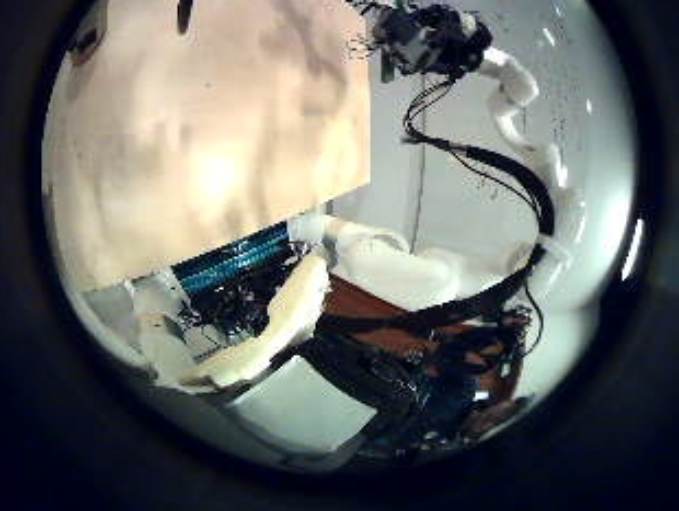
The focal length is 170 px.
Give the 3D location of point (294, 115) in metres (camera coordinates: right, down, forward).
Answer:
(-0.111, -0.305, 0.276)

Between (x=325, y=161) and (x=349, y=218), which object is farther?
(x=349, y=218)

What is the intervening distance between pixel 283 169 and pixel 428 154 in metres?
0.894

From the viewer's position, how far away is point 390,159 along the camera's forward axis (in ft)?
3.128

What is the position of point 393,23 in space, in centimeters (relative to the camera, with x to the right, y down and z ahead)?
(7.3, -26.5, 5.4)

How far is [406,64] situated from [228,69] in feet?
1.087

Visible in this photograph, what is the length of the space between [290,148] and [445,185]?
93.9 centimetres

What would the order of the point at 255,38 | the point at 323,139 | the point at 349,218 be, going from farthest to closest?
the point at 349,218 > the point at 323,139 > the point at 255,38

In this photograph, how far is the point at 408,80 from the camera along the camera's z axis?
21.63 inches

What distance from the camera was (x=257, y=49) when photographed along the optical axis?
122mm

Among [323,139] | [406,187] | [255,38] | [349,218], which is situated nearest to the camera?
[255,38]

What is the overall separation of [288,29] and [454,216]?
1209mm

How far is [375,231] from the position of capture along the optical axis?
1.230 feet

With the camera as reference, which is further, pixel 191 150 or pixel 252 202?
pixel 252 202

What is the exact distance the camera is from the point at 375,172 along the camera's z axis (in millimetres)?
1077

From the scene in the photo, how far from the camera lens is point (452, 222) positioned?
951 millimetres

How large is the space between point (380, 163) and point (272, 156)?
37.17 inches

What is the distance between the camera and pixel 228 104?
0.171 m

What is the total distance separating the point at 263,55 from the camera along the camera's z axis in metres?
0.140

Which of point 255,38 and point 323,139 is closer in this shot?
point 255,38

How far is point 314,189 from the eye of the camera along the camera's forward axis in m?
0.439

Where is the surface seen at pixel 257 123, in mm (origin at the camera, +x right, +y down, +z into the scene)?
(-171, -236, 231)

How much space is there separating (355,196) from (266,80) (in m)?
1.175
